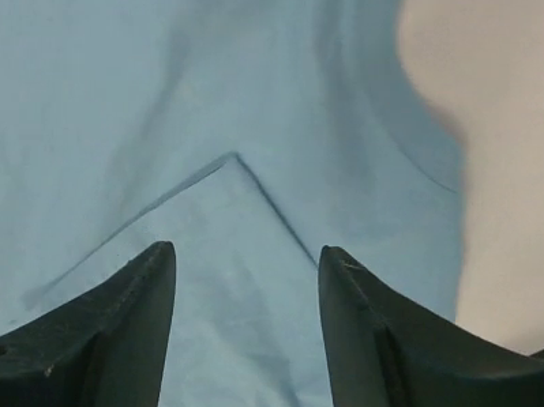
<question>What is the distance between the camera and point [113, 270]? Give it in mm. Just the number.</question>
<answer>312</answer>
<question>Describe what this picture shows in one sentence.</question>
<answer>A gripper's two dark fingers are over a light blue piece of fabric lying on a pale beige surface.</answer>
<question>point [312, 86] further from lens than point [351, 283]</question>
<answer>yes</answer>
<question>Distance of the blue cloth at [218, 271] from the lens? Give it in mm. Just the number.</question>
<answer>309</answer>
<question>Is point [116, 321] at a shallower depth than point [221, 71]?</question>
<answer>yes</answer>
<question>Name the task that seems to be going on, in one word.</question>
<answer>Folding</answer>
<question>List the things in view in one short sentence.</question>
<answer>There is a light blue cloth, a pale beige surface and two dark gripper fingers.</answer>
